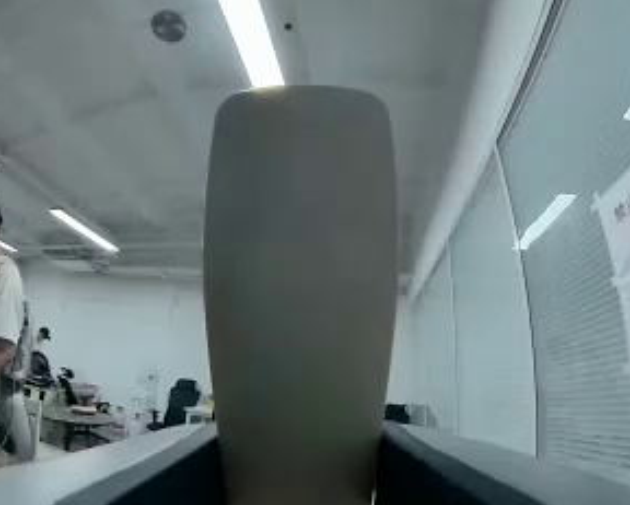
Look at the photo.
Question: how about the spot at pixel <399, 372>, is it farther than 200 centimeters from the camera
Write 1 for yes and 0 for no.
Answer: 1

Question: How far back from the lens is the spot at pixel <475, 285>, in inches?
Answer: 74.7 inches from the camera.

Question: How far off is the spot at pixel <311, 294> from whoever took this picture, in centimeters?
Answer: That's 9.2 centimeters.

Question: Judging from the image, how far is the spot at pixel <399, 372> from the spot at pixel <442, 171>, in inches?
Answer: I'd say 117.7 inches.

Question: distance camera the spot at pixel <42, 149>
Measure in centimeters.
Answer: Roughly 356.0 centimeters from the viewpoint.

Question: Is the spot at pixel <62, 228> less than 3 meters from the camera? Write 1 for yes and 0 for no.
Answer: 0

